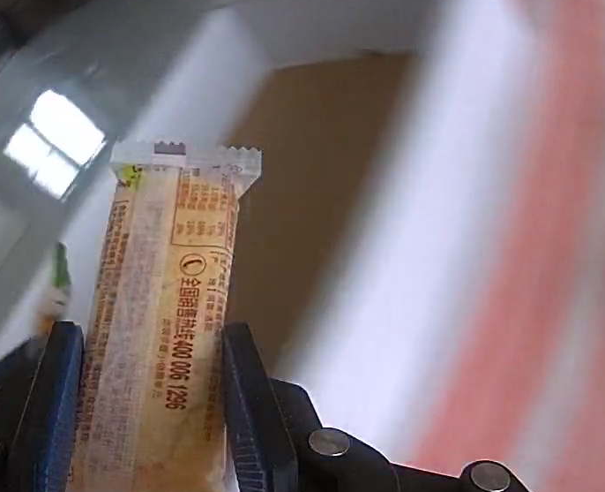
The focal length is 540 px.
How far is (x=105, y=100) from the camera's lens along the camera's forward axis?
2439 mm

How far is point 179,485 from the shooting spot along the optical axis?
10.1cm

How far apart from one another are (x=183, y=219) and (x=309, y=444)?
0.206 feet

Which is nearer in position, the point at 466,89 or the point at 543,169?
the point at 466,89

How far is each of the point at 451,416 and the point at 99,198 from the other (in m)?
0.347

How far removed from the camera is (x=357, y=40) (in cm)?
45.3

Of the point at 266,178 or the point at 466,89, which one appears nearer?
the point at 466,89

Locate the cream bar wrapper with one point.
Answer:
[165,347]

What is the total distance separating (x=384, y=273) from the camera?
9.44 inches

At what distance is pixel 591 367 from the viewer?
0.256 metres

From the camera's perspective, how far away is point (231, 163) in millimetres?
133

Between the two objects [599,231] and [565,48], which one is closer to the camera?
[599,231]

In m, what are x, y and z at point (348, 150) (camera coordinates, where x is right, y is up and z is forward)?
(0.039, 0.075, 0.438)

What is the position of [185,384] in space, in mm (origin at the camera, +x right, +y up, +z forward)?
(-23, -29, 109)

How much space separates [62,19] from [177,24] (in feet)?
6.565

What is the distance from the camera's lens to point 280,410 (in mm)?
93

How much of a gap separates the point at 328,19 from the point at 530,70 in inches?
7.06

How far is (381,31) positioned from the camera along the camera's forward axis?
426 millimetres
